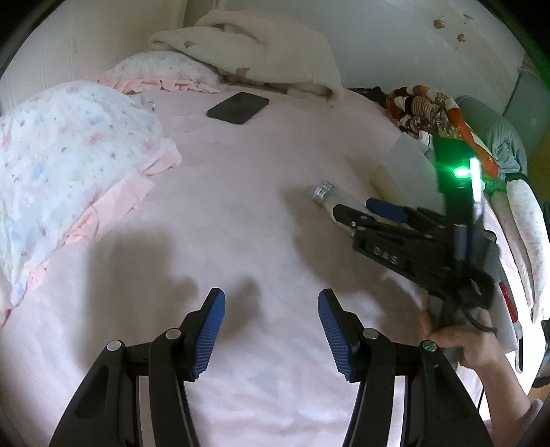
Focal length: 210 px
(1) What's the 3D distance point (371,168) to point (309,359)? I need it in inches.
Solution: Roughly 13.4 in.
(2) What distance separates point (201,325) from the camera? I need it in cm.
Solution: Point (201,325) sits about 8.5 cm away.
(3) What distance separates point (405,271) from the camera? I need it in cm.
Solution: Point (405,271) sits about 11.1 cm away.
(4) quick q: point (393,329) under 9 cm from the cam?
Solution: nope
